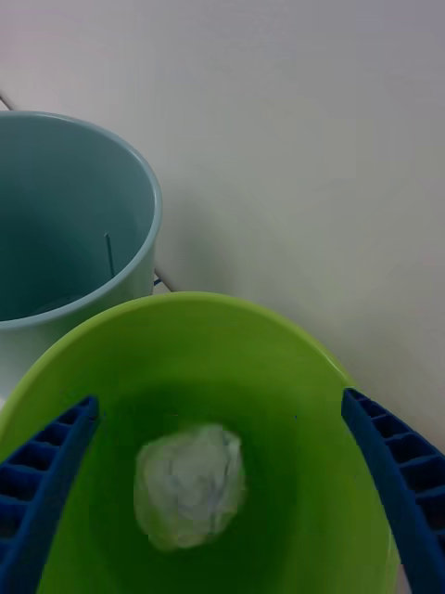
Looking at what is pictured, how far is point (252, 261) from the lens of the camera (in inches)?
12.24

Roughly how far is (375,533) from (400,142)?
17.7cm

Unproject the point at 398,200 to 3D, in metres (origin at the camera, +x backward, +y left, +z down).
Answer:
(-0.191, -0.095, -0.052)

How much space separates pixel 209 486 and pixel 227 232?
20.3cm

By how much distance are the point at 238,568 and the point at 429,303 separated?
0.198 meters

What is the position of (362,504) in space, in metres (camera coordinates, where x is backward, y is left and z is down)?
(-0.163, -0.065, 0.093)

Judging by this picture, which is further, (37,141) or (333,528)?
(37,141)

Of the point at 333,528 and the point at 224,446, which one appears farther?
the point at 224,446

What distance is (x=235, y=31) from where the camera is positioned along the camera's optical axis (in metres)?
0.215

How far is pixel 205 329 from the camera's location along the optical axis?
210 millimetres

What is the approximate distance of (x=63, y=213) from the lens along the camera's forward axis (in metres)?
0.321

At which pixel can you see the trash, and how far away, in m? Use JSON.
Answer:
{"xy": [189, 484], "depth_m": 0.263}

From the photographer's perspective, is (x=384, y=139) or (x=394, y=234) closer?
(x=384, y=139)

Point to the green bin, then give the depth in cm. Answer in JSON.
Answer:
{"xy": [306, 371], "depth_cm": 20.0}

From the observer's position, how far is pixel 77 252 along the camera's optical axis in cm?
35.8

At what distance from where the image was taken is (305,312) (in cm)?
29.0

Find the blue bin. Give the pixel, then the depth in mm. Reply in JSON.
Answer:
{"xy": [66, 231], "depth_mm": 338}

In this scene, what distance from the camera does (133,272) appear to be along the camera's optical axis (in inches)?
7.81

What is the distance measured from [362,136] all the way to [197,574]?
0.277 meters

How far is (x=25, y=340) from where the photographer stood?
17.8 centimetres
